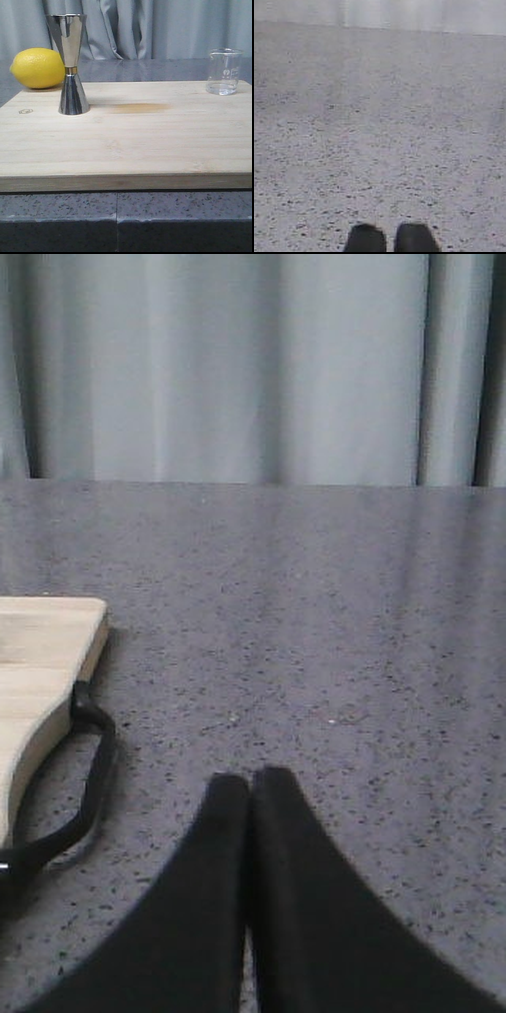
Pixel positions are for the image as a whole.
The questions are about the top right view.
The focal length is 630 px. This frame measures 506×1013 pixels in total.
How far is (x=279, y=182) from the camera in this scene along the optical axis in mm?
365

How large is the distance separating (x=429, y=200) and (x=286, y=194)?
0.079 m

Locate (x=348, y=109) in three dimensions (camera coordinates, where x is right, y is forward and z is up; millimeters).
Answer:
(-23, 470, 12)

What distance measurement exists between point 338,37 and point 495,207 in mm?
358

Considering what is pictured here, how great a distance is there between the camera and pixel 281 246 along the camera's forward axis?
12.08 inches

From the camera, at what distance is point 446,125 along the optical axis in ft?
1.479

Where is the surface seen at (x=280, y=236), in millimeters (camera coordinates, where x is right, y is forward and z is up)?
(-49, 315, -53)

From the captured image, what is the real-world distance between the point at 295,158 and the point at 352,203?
0.213 feet

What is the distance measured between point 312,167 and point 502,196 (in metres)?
0.113

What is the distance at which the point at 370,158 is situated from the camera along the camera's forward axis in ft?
1.302

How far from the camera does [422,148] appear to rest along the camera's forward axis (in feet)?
1.355

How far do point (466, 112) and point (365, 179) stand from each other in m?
0.134

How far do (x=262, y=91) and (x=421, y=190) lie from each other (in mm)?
193

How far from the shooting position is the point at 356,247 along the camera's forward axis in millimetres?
102

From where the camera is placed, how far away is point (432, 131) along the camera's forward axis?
17.24 inches

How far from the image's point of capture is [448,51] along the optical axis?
2.047ft

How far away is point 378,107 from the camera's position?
0.478 m

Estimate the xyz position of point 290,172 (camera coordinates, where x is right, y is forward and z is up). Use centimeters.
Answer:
(-5.3, 37.6, -2.7)
